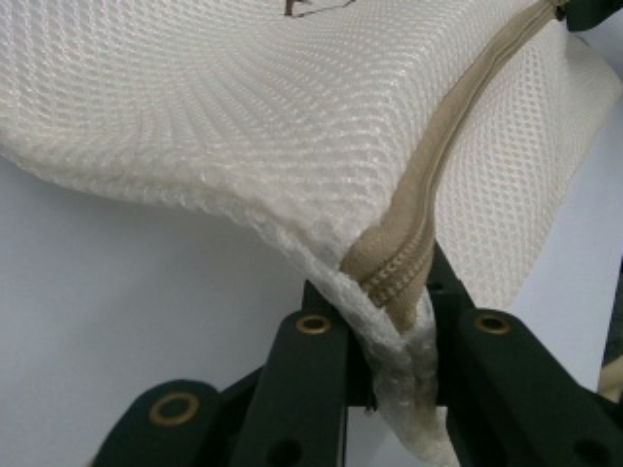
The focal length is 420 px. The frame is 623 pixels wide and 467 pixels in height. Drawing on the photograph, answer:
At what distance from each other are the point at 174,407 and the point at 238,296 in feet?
0.202

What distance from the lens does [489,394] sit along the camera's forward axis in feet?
0.183

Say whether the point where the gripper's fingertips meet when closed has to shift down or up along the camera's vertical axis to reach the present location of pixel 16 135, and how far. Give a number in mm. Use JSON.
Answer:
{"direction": "up", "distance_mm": 29}

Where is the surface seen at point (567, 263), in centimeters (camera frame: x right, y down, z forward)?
(10.5, 1.2, 16.7)

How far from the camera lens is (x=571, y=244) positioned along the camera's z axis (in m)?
0.175

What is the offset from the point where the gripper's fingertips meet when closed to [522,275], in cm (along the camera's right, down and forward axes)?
(5.8, 0.7, 3.1)

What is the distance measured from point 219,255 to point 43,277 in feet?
0.137

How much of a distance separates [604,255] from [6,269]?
0.214 meters

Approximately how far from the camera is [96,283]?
0.107 metres

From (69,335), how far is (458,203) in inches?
4.59

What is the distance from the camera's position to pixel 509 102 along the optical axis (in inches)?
6.72

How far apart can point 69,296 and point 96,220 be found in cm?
2.2

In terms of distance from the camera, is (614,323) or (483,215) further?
(614,323)

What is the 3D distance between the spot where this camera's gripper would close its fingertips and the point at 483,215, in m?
0.053

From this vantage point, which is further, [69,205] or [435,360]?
[69,205]

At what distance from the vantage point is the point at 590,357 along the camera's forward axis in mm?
147

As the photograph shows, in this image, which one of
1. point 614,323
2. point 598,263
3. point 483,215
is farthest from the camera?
point 614,323

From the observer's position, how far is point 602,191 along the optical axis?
0.664ft

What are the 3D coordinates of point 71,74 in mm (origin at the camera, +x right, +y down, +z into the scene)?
(-62, -41, 112)

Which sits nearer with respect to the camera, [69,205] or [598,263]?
[69,205]

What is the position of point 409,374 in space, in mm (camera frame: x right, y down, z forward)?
(18, 25, 75)

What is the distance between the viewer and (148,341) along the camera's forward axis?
10.4 cm

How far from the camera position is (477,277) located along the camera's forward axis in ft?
0.430

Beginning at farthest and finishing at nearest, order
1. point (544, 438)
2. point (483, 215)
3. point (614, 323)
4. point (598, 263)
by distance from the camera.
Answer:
1. point (614, 323)
2. point (598, 263)
3. point (483, 215)
4. point (544, 438)

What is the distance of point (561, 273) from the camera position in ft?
0.537

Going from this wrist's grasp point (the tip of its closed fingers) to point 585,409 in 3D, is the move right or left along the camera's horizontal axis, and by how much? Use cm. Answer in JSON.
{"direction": "right", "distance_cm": 1.8}
